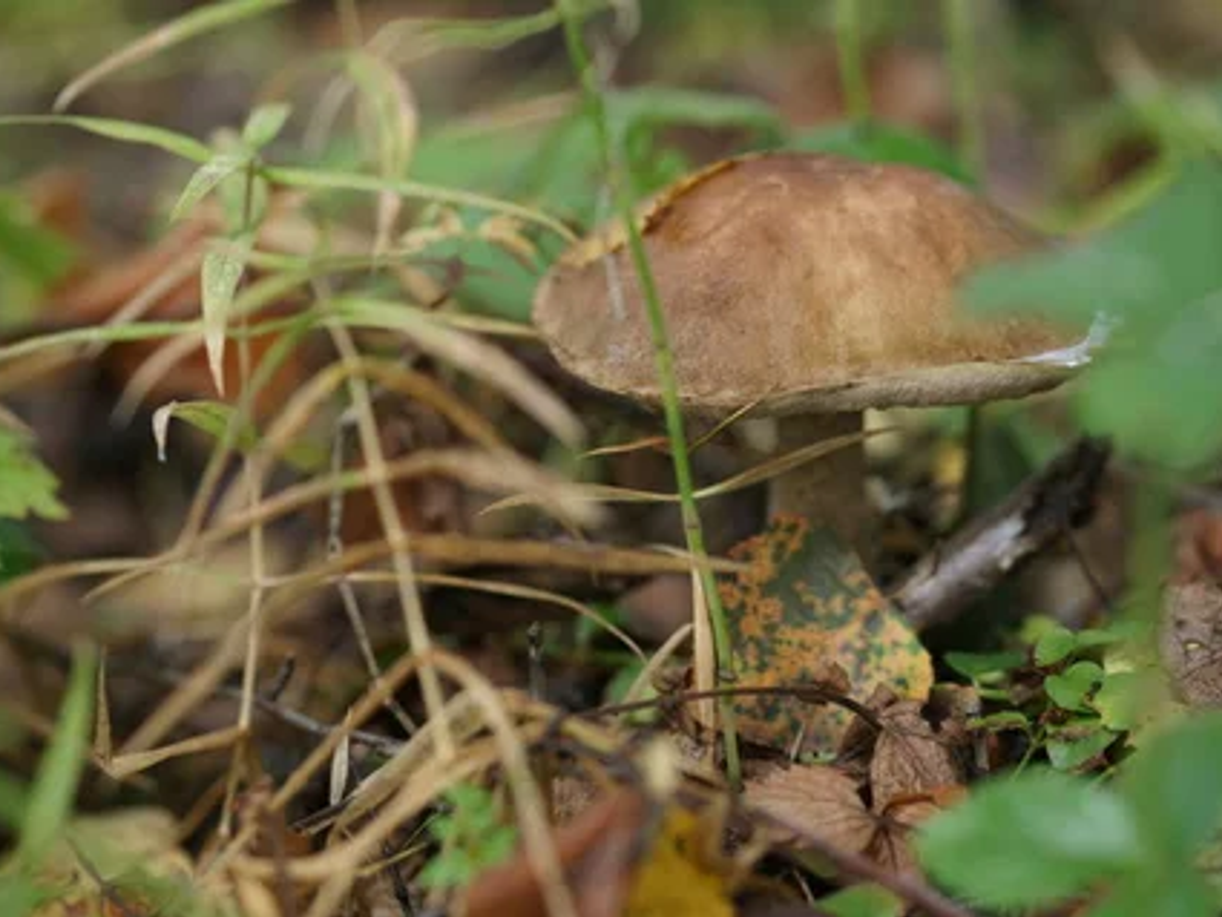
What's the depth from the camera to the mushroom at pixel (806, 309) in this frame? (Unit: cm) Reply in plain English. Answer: In this image, the depth of the mushroom at pixel (806, 309) is roughly 40.4 cm.
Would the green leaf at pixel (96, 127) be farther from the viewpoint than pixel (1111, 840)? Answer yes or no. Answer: Yes.
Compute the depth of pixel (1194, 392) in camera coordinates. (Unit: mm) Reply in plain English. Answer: From where the picture was taken, pixel (1194, 392) is about 278 mm away.
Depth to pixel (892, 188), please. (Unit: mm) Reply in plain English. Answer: The depth of pixel (892, 188) is 423 mm.
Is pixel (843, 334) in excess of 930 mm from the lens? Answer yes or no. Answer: No.
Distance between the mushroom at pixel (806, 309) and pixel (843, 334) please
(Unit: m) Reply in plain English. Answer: The real-world distance between the mushroom at pixel (806, 309) and pixel (843, 334) is approximately 0.009 m.
